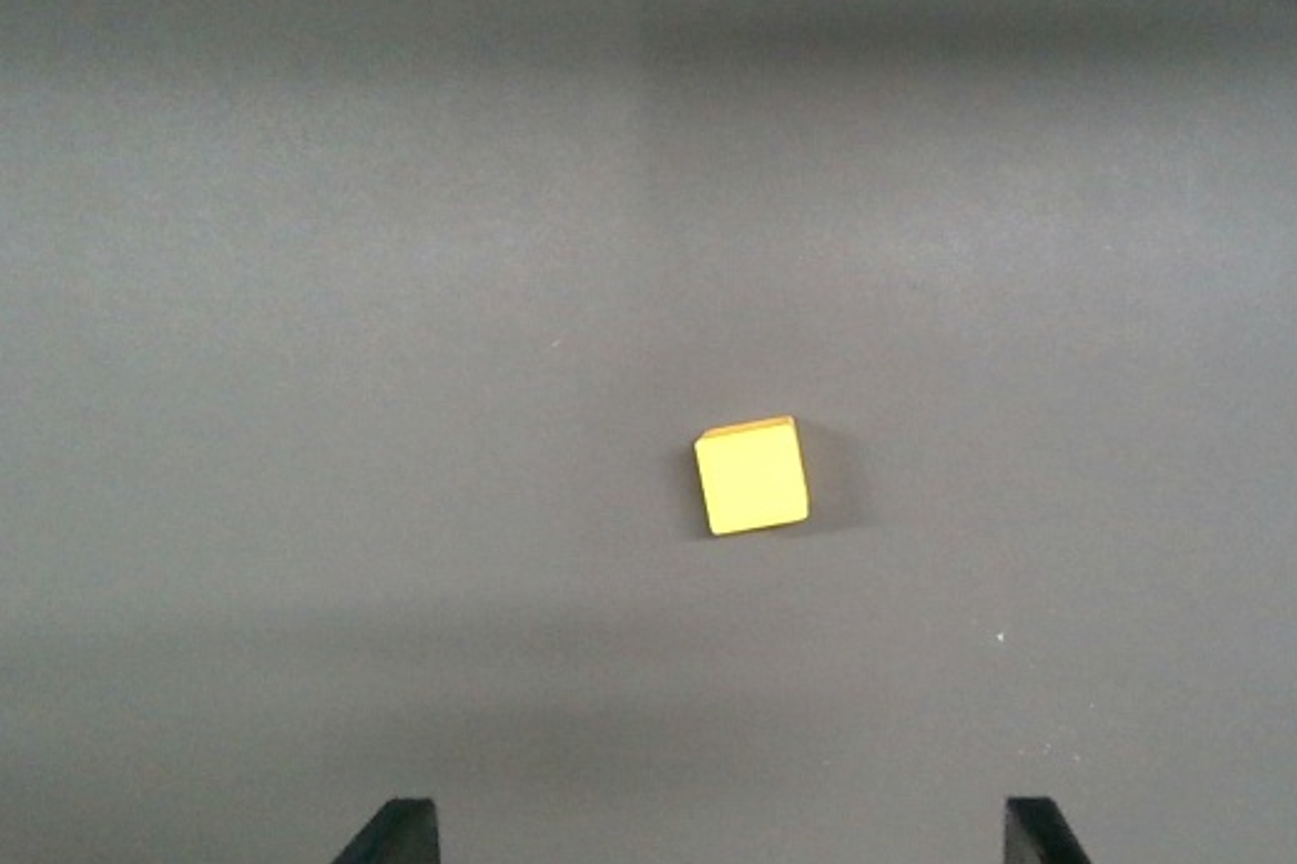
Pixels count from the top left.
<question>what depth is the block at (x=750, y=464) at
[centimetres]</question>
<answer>Approximately 49.0 centimetres.</answer>
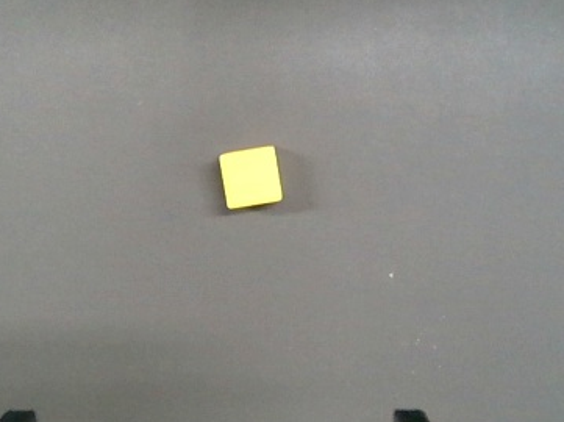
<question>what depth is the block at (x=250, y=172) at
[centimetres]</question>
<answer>Approximately 54.4 centimetres.</answer>
